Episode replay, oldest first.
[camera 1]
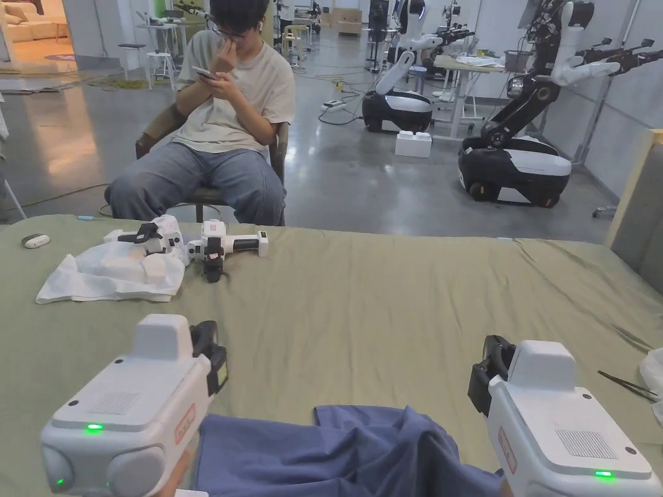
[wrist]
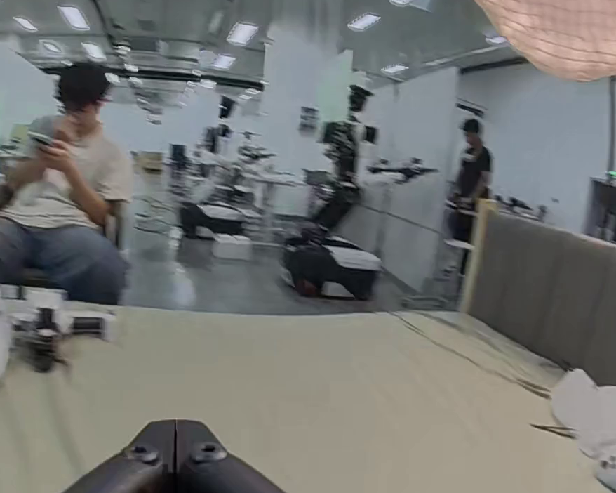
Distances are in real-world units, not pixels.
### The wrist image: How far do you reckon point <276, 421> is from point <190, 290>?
About 2.14 m.

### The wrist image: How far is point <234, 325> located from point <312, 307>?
About 1.70 m.

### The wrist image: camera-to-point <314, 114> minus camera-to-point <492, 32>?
About -0.92 m.

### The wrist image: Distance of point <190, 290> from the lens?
About 2.61 m.

